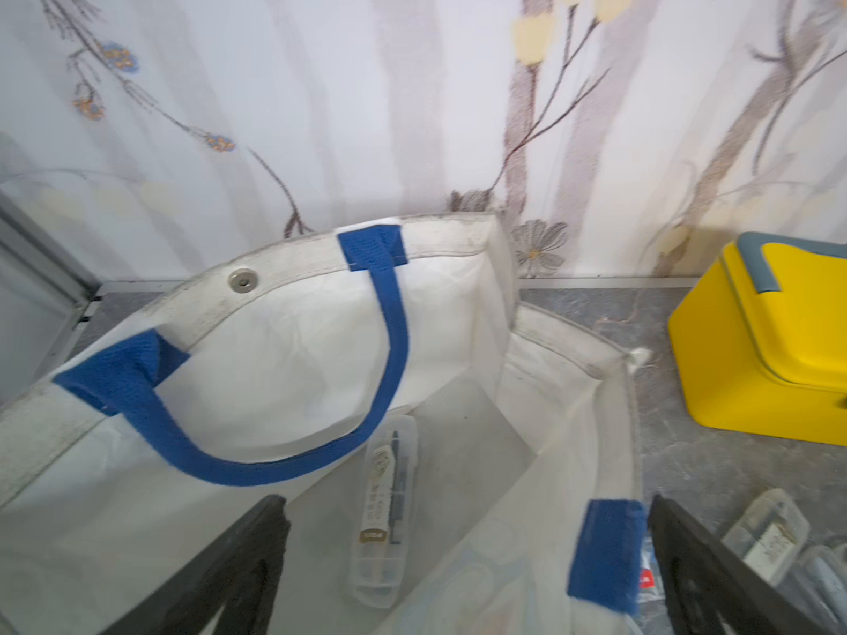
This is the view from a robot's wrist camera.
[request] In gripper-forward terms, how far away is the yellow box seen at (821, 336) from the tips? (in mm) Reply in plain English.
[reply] To be level with the yellow box seen at (821, 336), the gripper must still advance 194 mm.
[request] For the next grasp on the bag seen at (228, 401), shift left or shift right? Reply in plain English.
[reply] Measured against the claw, the bag seen at (228, 401) lies left.
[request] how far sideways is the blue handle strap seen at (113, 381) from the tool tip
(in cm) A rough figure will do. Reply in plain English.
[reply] The arm's lateral step to align the jaws with the blue handle strap seen at (113, 381) is 16 cm left.
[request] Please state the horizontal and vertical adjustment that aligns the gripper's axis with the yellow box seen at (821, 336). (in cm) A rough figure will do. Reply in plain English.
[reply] To center the yellow box seen at (821, 336) on the tool axis, the gripper moves 29 cm right and 6 cm down.
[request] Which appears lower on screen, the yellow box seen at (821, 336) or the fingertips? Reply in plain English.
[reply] The fingertips are lower in the camera image.
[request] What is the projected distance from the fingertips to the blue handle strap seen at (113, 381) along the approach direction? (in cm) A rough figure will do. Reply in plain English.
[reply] Along where the gripper points, the separation between its tips and the blue handle strap seen at (113, 381) is 7 cm.
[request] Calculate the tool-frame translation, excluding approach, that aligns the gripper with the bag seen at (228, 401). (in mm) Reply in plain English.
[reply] To center the bag seen at (228, 401) on the tool axis, the gripper moves 147 mm left and 59 mm down.
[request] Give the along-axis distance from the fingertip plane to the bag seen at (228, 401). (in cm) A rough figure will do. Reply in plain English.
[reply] Along the tool axis, the bag seen at (228, 401) sits beyond the tool tip by 11 cm.
